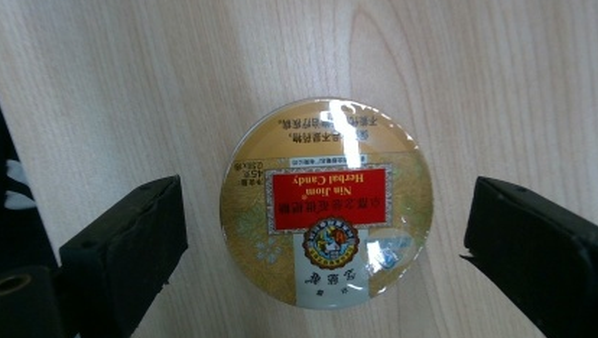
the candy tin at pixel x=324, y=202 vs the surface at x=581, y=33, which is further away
surface at x=581, y=33

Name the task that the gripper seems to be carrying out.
Picking up a round tin

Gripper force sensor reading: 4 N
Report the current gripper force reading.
4 N

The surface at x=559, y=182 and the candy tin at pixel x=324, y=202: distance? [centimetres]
10.7

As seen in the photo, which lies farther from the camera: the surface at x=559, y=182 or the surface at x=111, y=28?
surface at x=559, y=182

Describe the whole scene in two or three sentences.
A round gold tin with a red label reading "Nin Jiom Herbal Candy" lies on a light wood-grain surface, appearing upside down in the view. Two black gripper fingers reach in from the left and right, on either side of the tin. A dark area with some white marks is visible at the left edge.

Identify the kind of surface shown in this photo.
Light wood-grain surface

